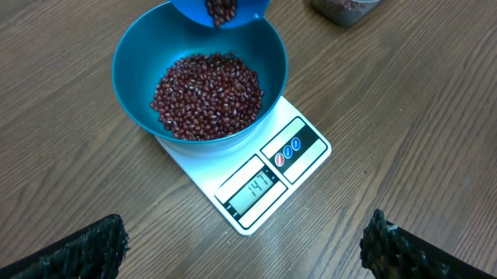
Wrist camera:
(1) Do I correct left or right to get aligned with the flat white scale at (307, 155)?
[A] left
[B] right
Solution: B
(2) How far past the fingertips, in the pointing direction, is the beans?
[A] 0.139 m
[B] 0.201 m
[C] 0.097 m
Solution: B
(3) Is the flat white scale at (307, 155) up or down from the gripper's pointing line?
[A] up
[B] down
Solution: B
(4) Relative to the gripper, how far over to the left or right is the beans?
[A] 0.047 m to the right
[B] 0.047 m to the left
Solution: B
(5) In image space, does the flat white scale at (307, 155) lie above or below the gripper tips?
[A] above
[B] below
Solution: A
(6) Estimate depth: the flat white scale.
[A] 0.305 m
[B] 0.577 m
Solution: A
